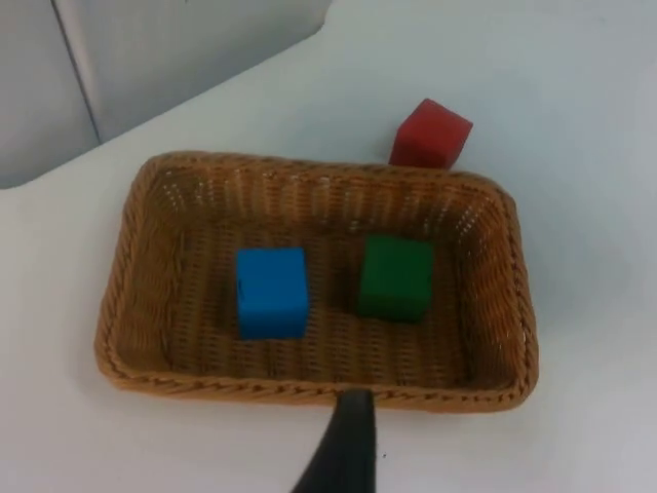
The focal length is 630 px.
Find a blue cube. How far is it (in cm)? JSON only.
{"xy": [272, 285], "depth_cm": 43.7}
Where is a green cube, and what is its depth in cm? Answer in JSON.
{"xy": [397, 266], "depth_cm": 45.5}
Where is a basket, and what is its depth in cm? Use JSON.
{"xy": [197, 205], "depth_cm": 50.8}
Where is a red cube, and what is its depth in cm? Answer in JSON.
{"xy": [432, 138], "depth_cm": 53.9}
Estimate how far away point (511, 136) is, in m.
0.619
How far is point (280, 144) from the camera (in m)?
0.583
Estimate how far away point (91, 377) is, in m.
0.455
